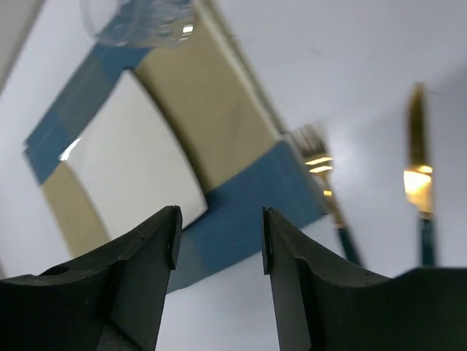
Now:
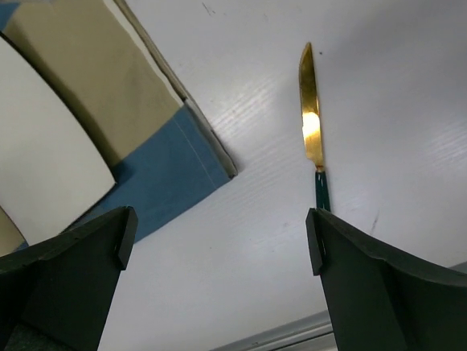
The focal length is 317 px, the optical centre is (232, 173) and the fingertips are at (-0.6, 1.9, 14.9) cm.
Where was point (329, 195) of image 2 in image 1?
[436, 246]
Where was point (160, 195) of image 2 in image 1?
[248, 226]
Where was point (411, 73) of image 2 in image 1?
out of view
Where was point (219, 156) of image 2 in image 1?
[313, 192]
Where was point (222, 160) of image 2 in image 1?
[315, 197]
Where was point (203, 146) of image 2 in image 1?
[298, 181]
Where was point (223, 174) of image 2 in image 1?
[315, 210]
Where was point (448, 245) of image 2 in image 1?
out of view
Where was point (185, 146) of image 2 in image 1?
[278, 180]
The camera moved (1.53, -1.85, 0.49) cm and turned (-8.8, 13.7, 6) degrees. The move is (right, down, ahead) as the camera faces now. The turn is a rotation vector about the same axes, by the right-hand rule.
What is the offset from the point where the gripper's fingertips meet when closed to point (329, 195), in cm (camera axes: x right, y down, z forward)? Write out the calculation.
Match in image 1: (436, 246)
Lens distortion: small
Corrected for the turn = (436, 246) rotated by (8.8, -13.7, -6) degrees = (342, 176)
Disparity in y = 176 − 195 = -19 px
Pixels from centre = 176 − 173 = 3 px
Depth = (focal length × move down − pixels from centre × move ahead) ÷ disparity = (317 × (-1.85) − 3 × 0.49) ÷ (-19) = (-586.45 − 1.47) ÷ (-19) = -587.92 ÷ (-19) = 30.9 cm
Right of the camera = (x − centre x) × depth ÷ focal length = (329 − 232) × 30.9 ÷ 317 = 9.5 cm
Down from the camera = (y − centre y) × depth ÷ focal length = (195 − 173) × 30.9 ÷ 317 = 2.1 cm
Offset = (right, down, depth) − fingertips = (9.5, 2.1, 30.9) − (-0.6, 1.9, 14.9) = (10.1, 0.2, 16.0) cm
If I closed now, would that point be between the fingertips? no
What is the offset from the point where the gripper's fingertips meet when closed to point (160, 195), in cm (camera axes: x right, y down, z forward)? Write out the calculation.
Match in image 1: (248, 226)
Lens distortion: small
Corrected for the turn = (248, 226) rotated by (8.8, -13.7, -6) degrees = (175, 179)
Disparity in y = 179 − 195 = -16 px
Pixels from centre = 179 − 173 = 6 px
Depth = (focal length × move down − pixels from centre × move ahead) ÷ disparity = (317 × (-1.85) − 6 × 0.49) ÷ (-16) = (-586.45 − 2.94) ÷ (-16) = -589.39 ÷ (-16) = 36.8 cm
Right of the camera = (x − centre x) × depth ÷ focal length = (160 − 232) × 36.8 ÷ 317 = -8.4 cm
Down from the camera = (y − centre y) × depth ÷ focal length = (195 − 173) × 36.8 ÷ 317 = 2.6 cm
Offset = (right, down, depth) − fingertips = (-8.4, 2.6, 36.8) − (-0.6, 1.9, 14.9) = (-7.8, 0.7, 21.9) cm
If I closed now, would that point be between the fingertips? no
